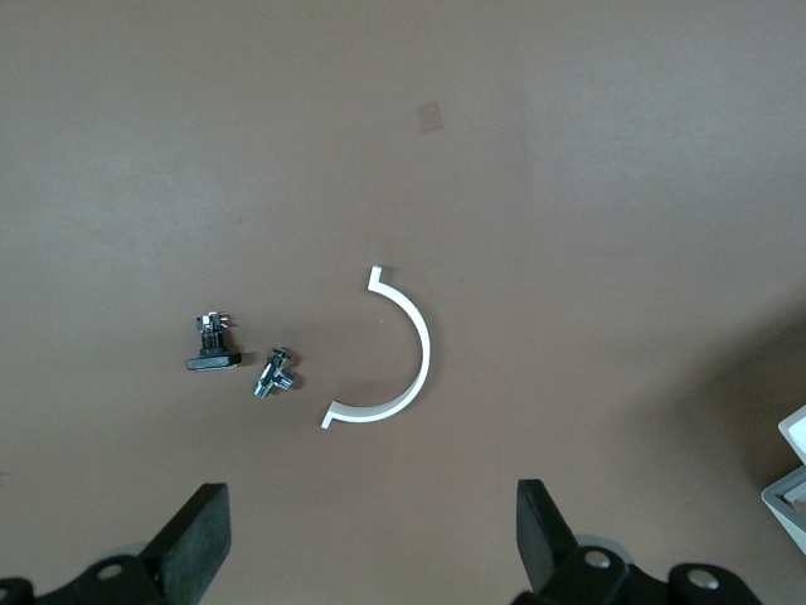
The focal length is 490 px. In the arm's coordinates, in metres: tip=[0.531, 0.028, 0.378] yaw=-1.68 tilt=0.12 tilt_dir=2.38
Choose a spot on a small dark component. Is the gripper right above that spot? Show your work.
Small dark component: at (214, 356)
Going straight down, the gripper lands at: (423, 300)
Offset right in the image ≈ -0.234 m
Offset up in the image ≈ -0.058 m
Image right, in the arm's axes = (cos(yaw), sin(yaw)) = (cos(-1.68), sin(-1.68)) = (-0.109, -0.994)
Image up, in the arm's axes = (-sin(yaw), cos(yaw)) = (0.994, -0.109)
Move = offset right · image right + offset up · image up = -0.234 · (-0.109, -0.994) + (-0.058) · (0.994, -0.109) = (-0.032, 0.239) m
Target = tip + move = (0.531, 0.028) + (-0.032, 0.239) = (0.499, 0.267) m
Length of the move = √((-0.032)² + 0.239²) = 0.241 m
Lined up (within 0.02 m)? 0.241 ≥ 0.02, so no
